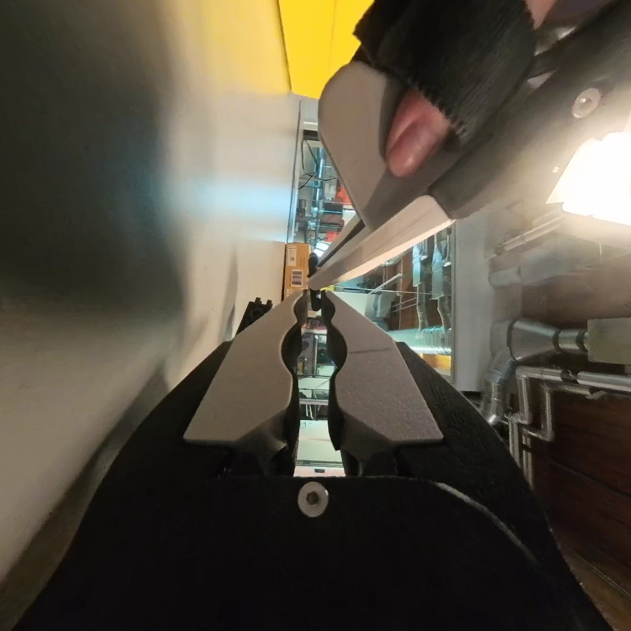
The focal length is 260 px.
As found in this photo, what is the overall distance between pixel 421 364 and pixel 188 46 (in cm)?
13.3

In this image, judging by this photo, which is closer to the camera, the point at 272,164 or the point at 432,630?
the point at 432,630

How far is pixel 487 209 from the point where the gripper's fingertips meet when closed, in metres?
3.788

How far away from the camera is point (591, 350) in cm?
193.8

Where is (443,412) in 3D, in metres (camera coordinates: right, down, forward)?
(0.034, 0.026, 0.071)

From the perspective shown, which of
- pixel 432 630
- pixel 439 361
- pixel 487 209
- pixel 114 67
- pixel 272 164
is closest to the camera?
pixel 432 630

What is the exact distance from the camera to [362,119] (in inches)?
3.33

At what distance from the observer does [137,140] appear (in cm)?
6.8

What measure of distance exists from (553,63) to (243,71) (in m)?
0.153

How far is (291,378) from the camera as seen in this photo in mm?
81

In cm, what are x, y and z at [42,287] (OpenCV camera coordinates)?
(-4.8, -0.5, 4.7)

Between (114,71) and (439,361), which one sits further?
(439,361)

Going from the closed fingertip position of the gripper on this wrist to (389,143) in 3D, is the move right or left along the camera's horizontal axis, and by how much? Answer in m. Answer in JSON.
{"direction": "right", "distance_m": 0.024}

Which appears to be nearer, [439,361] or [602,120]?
[602,120]

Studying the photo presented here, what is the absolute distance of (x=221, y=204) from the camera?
13.5cm

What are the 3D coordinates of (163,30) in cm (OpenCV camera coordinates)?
(-4.3, -8.1, 7.5)

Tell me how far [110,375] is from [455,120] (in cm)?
11.4

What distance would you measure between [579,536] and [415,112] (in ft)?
11.897

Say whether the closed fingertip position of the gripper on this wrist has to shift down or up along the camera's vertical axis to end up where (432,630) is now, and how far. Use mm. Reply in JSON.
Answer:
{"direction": "down", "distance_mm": 57}

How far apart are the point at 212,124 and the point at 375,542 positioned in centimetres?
15.1

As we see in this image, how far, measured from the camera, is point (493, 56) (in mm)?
66

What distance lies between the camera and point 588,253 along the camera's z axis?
1965 mm

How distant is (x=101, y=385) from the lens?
63mm

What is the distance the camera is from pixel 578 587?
0.043 m

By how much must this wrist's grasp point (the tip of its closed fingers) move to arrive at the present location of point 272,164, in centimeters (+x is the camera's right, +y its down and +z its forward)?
(-4.5, -14.5, 12.5)

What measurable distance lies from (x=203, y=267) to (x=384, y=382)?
90 mm

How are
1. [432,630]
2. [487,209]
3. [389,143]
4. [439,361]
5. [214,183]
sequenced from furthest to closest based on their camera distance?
[439,361]
[487,209]
[214,183]
[389,143]
[432,630]
